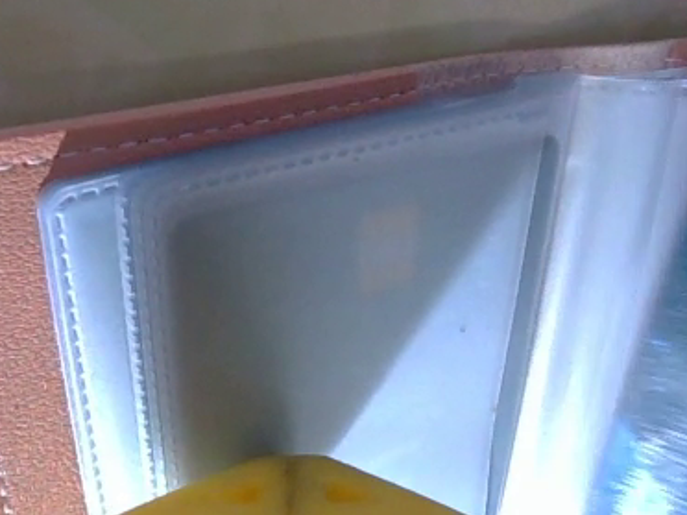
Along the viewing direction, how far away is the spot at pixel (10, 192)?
about 0.065 m
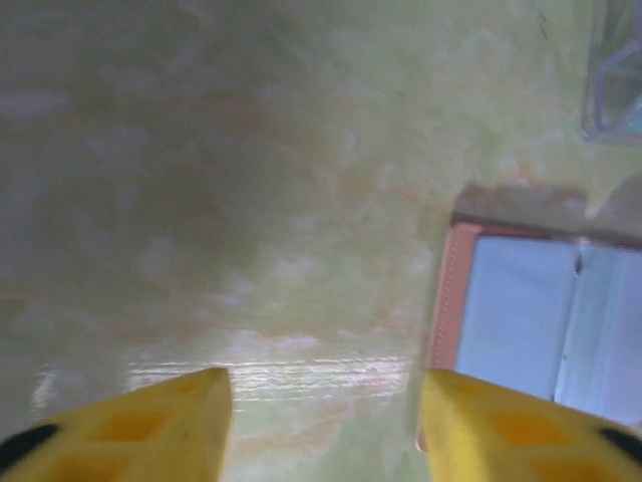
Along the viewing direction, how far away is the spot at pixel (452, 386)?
about 0.079 m
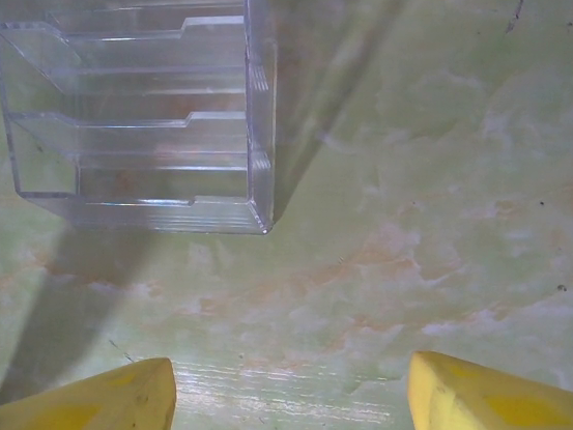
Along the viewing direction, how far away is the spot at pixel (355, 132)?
about 0.197 m
